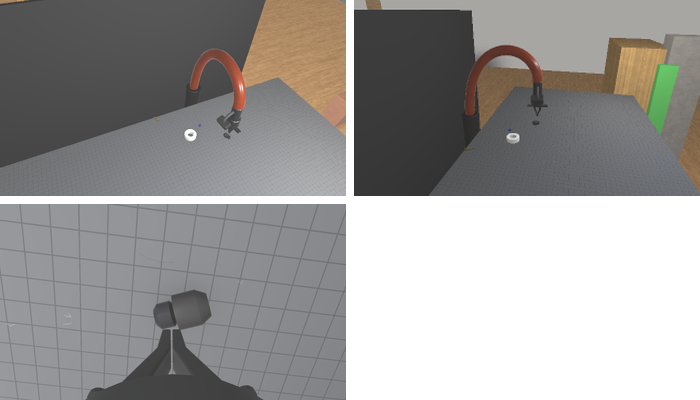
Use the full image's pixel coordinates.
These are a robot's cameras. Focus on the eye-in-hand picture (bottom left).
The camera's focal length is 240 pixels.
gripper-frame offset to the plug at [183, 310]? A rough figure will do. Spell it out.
Right: zero inches, up: zero inches, forward: one inch.
